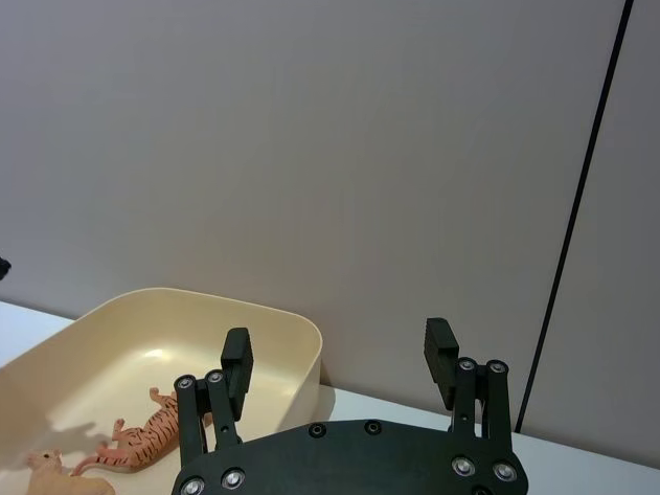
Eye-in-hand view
the spot at (374,96) depth (from camera) (millimeters) = 301
the spot at (644,396) depth from viewpoint (millimeters) = 328
the spot at (536,363) distance from viewpoint (millimeters) = 349
